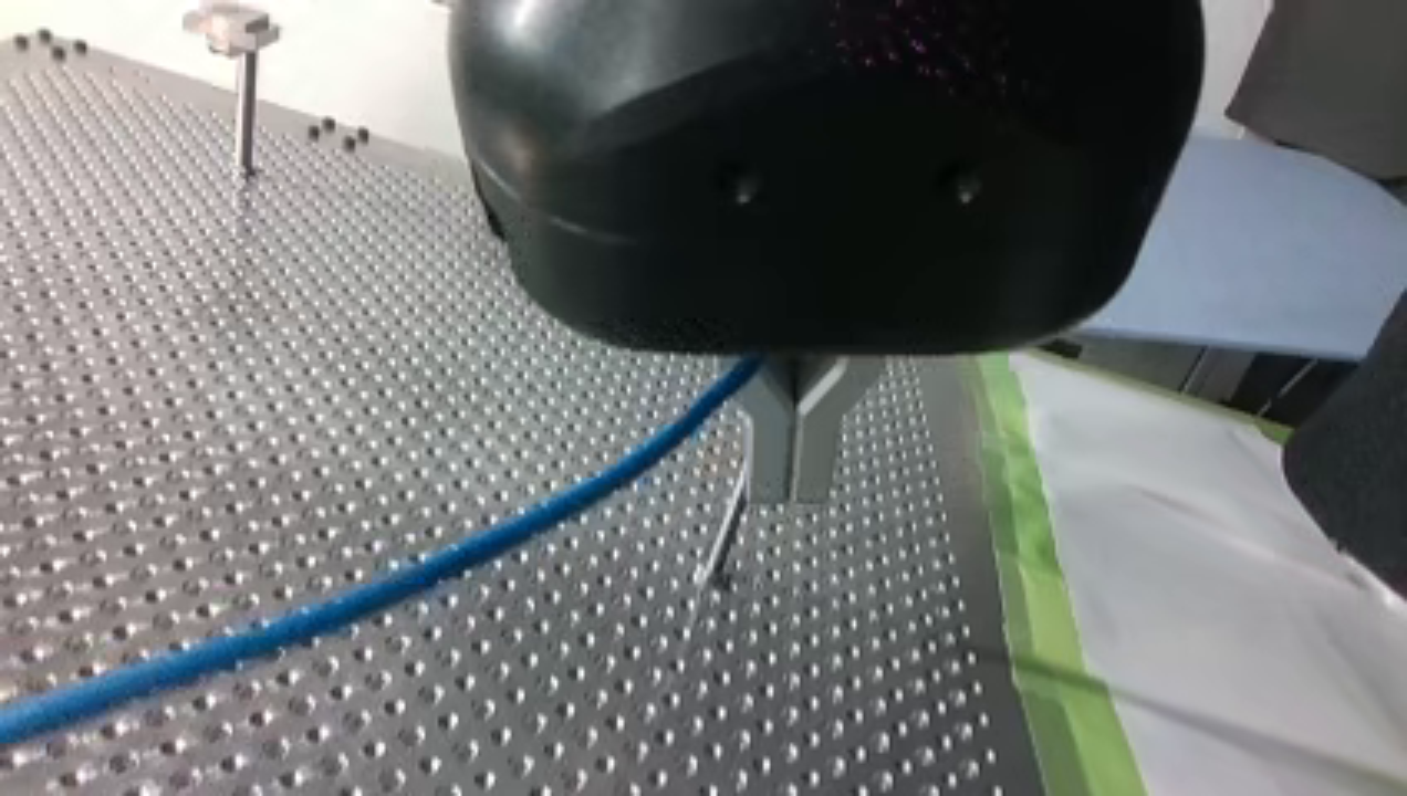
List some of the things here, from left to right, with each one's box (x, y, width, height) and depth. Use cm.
metal post: [236, 50, 23, 126], 68.4 cm
green tape: [966, 355, 179, 441], 46.0 cm

